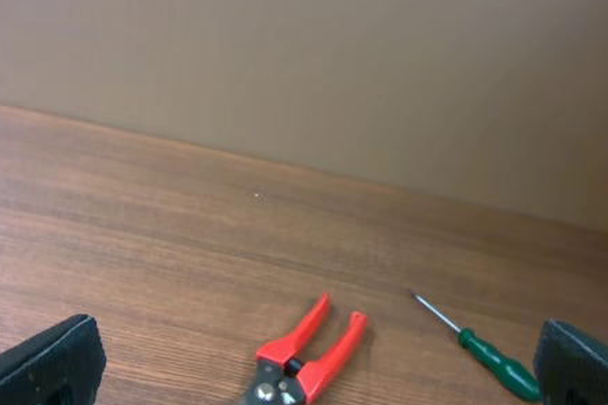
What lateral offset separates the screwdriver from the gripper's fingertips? Right: 15.1 cm
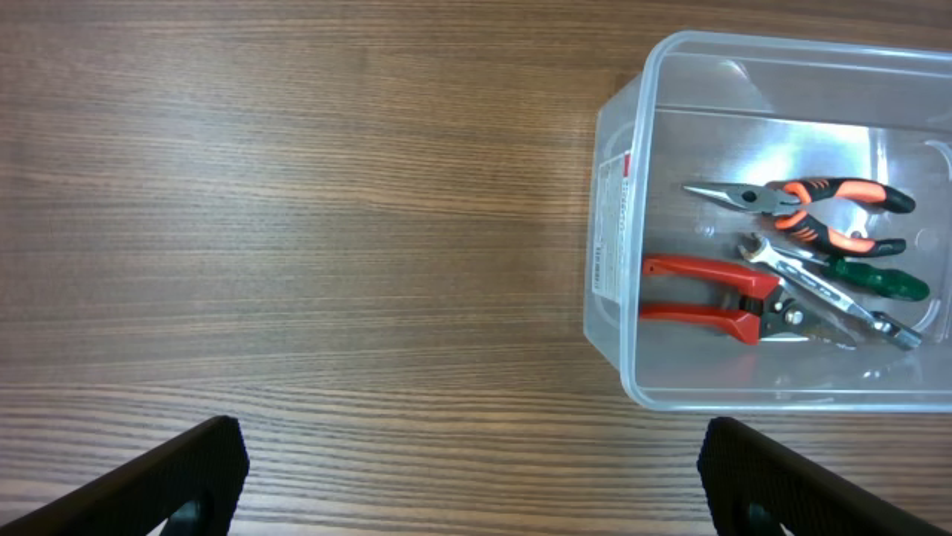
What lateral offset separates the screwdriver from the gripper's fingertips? Right: 29.6 cm
